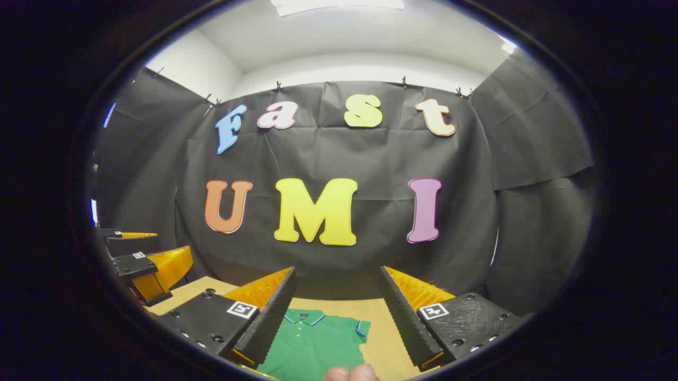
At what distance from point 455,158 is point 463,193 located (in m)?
0.19

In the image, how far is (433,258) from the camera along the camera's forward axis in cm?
63.6

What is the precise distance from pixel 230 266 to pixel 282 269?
11.72 inches

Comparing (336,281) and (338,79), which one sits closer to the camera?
(336,281)

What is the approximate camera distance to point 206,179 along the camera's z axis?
0.76m

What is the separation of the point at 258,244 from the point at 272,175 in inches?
13.76

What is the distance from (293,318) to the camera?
1.757 ft

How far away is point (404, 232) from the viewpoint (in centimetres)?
64.2

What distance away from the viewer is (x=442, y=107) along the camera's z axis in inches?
25.65

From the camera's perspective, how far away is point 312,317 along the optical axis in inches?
21.89

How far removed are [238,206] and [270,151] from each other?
1.075 feet

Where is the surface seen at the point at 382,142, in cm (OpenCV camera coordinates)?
(20.7, -32.4, 70.7)

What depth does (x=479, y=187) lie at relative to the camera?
607 mm

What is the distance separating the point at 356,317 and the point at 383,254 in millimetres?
326

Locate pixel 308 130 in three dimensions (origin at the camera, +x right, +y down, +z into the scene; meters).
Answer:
(-0.128, -0.403, 0.737)

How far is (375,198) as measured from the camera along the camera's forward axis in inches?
26.08

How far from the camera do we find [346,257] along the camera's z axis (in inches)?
25.82

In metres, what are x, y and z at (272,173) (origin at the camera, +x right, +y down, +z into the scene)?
(-0.284, -0.172, 0.732)

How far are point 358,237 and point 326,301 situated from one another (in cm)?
40.0

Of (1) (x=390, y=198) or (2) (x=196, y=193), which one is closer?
(1) (x=390, y=198)
